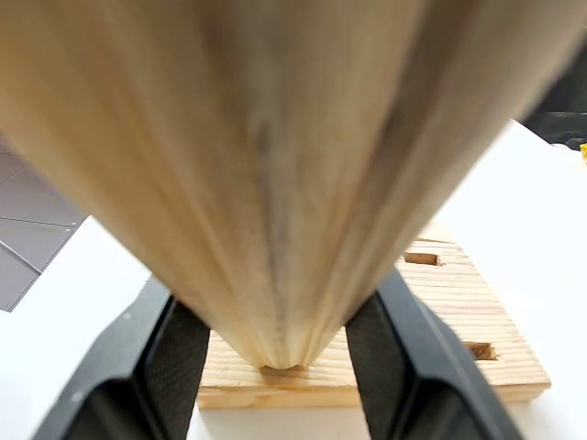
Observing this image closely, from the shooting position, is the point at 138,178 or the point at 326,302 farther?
the point at 326,302

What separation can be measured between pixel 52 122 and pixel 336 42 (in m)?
0.04

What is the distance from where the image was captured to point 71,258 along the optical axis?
216mm

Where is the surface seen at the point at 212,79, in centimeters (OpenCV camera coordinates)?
(-0.9, -2.0, 3.5)

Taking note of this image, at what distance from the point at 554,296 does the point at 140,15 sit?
12.79 inches

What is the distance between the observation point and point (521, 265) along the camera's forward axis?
0.842ft

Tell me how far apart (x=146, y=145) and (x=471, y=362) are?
71 mm

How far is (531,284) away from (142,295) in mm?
302

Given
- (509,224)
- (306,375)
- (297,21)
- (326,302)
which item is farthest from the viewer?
(509,224)

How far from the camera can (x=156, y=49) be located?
3.3 centimetres

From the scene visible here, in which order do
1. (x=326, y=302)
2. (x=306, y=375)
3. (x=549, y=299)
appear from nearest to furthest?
(x=326, y=302)
(x=306, y=375)
(x=549, y=299)

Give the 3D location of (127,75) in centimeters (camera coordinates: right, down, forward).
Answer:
(-2.0, -2.0, 3.4)

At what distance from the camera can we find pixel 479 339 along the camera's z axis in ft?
0.47

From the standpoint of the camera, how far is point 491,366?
0.448 ft

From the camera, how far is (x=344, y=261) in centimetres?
5.9

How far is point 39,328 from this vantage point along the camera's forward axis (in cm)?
17.7

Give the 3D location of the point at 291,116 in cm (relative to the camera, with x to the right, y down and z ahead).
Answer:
(0.0, -1.6, 3.7)

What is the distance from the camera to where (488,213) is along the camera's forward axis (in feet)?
1.02

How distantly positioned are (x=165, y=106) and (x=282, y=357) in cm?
9.1

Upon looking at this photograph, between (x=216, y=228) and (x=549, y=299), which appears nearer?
(x=216, y=228)

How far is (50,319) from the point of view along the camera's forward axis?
182 millimetres

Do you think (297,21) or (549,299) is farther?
(549,299)
